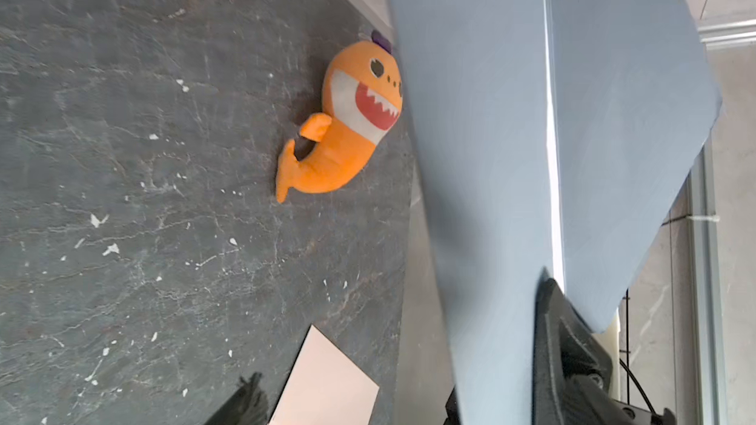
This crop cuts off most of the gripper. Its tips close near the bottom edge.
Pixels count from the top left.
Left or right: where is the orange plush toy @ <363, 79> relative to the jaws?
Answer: left
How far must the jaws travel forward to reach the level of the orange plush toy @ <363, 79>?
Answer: 43.4 cm
